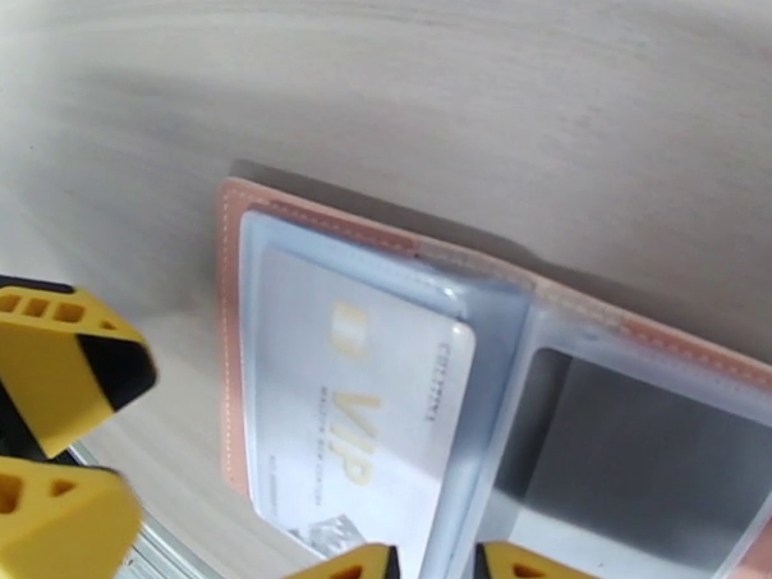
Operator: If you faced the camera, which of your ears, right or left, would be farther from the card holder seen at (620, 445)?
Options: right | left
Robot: right
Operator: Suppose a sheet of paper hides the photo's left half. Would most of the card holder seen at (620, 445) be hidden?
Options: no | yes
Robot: no
